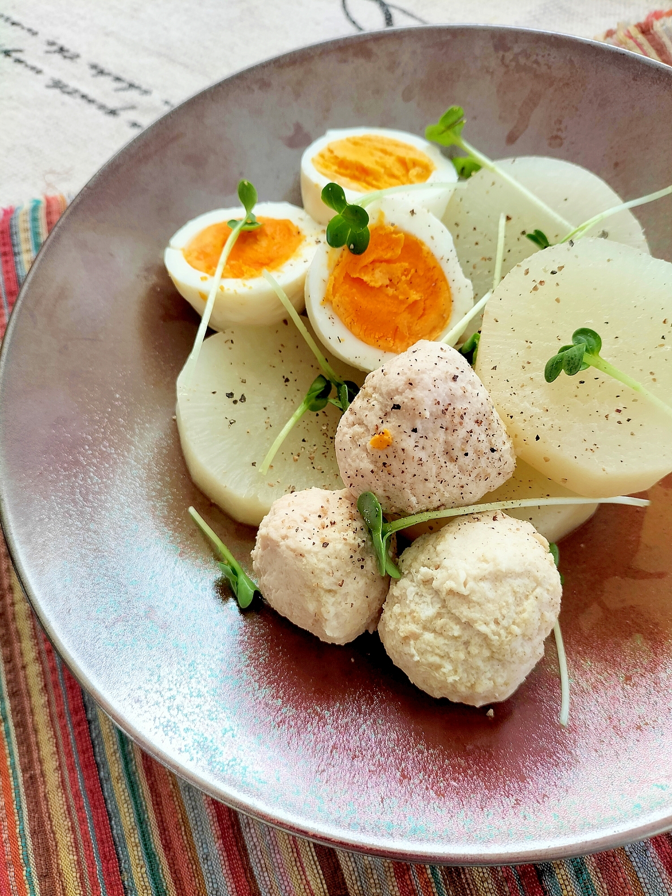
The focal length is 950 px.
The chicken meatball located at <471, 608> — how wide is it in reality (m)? ~0.045 m
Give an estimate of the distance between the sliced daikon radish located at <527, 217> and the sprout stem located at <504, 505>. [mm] ~93 mm
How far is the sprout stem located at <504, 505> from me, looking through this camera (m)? ~0.233 m
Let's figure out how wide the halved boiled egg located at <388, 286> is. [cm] ~4.0 cm
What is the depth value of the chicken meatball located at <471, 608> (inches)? ~8.4 in
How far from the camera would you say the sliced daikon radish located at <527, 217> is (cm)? ~27.6 cm
